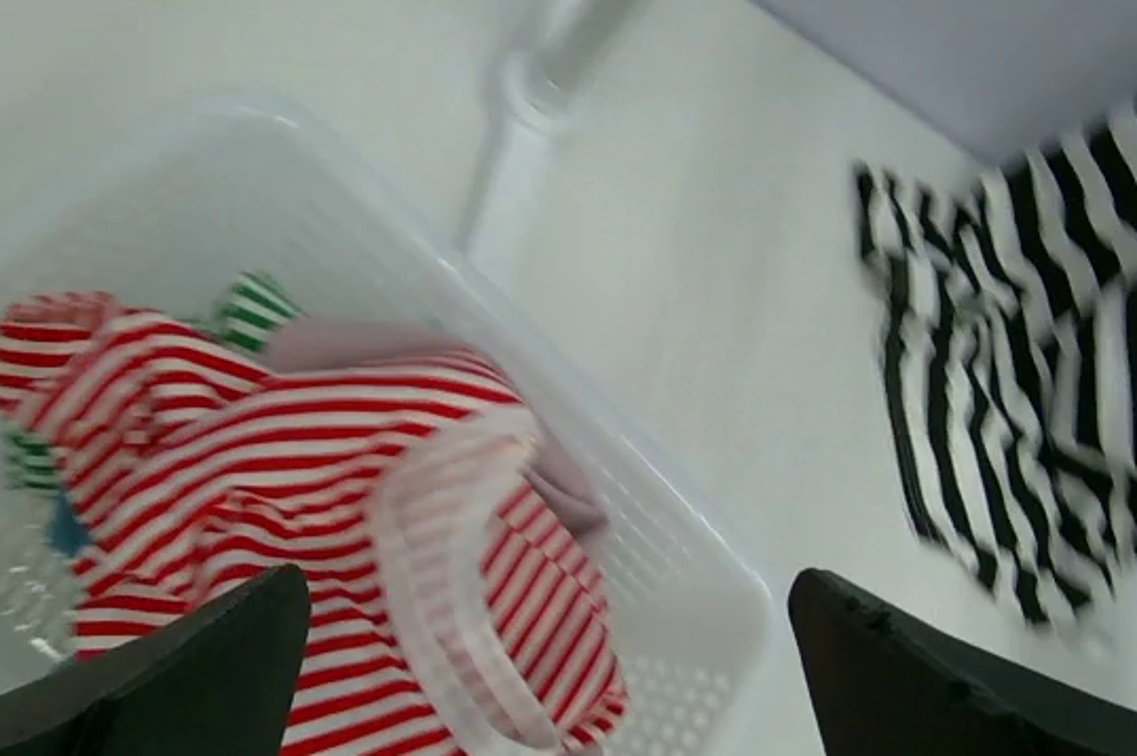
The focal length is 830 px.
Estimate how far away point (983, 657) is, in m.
0.10
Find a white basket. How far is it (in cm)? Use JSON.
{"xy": [237, 184], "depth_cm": 34.3}
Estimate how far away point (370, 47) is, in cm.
46.9
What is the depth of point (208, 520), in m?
0.27
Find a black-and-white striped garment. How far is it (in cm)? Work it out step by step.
Pixel: (1064, 330)
Edge pixels: (1049, 146), (1049, 621)
Apparent span = 621 - 146 = 475 px
True span: about 36.1 cm
Depth = focal length * true span / apparent span = 830 * 36.1 / 475 = 63.1 cm
